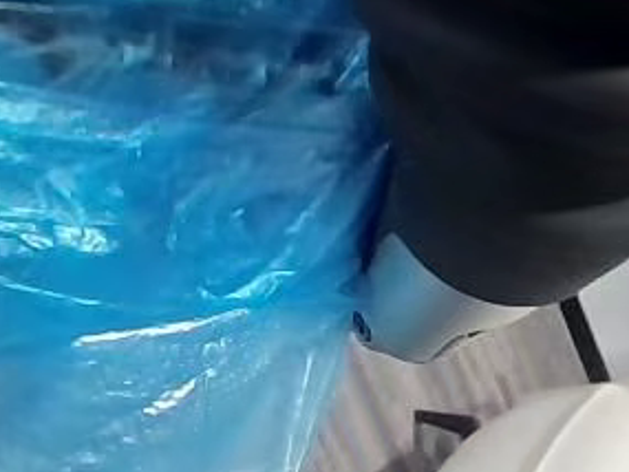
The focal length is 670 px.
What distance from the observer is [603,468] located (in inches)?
27.35

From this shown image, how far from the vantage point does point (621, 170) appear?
0.278 feet

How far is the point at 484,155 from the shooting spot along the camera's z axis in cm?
9.2

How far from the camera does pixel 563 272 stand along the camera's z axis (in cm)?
9.9

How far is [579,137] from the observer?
3.17 inches

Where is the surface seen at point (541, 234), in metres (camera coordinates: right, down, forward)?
(0.033, 0.000, 0.096)

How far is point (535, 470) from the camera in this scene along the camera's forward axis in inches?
27.67

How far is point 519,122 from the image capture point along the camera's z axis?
83mm

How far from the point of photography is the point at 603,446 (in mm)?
727

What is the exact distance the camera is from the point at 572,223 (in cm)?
9.4
